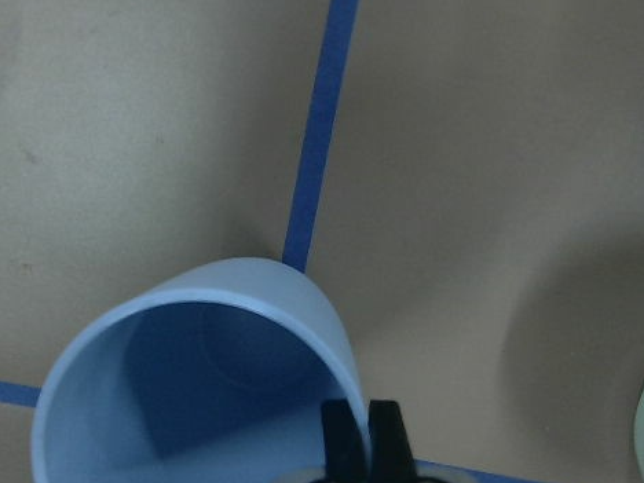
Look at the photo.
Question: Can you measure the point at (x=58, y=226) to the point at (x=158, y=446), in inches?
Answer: Estimated: 4 in.

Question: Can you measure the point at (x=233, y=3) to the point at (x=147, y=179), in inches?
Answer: Estimated: 3 in.

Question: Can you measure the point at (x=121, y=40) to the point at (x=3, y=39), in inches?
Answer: Estimated: 2 in.

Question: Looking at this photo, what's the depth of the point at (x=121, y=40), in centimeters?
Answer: I'd say 24 cm.

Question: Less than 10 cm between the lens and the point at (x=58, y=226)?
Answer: No

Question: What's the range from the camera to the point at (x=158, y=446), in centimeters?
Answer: Looks like 21 cm.

